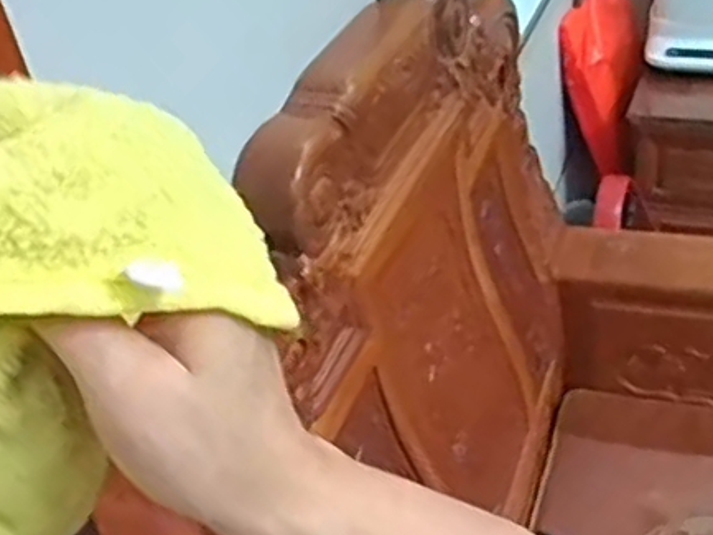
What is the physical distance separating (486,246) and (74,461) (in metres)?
0.792

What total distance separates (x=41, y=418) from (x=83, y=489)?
0.031 m

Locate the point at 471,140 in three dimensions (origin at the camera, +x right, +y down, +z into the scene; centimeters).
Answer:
(12.2, -13.3, 97.1)

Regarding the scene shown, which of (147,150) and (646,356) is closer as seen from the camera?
(147,150)

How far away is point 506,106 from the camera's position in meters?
1.100

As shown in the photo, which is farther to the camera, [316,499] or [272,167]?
[272,167]

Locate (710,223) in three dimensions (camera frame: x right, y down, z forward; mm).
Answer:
(635, -80, 1621)

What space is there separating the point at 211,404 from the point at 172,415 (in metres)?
0.011

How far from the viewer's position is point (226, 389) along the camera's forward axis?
0.275 meters

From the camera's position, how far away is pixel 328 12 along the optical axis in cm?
90.3

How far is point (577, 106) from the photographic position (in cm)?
162.6

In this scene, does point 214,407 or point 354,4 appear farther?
point 354,4

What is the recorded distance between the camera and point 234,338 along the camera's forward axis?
0.911 feet

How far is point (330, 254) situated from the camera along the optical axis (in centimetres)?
69.9

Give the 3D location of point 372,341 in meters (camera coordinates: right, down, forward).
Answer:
(0.016, 0.063, 0.797)

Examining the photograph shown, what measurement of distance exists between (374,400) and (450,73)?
12.89 inches

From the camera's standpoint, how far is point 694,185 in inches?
62.97

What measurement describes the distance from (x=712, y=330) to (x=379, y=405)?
0.540m

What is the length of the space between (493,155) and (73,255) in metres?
0.846

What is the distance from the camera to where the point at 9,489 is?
0.974 feet

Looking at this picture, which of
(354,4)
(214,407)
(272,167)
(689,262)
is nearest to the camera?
(214,407)

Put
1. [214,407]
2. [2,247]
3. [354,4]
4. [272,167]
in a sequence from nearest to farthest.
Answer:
[2,247] < [214,407] < [272,167] < [354,4]

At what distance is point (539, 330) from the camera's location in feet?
3.797
